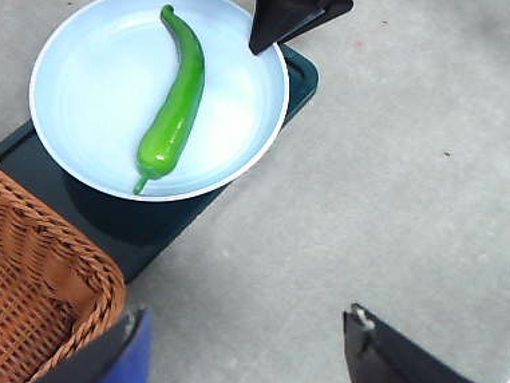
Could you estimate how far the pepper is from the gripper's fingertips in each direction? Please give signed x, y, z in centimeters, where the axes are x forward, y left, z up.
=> (33.6, 6.0, 10.5)
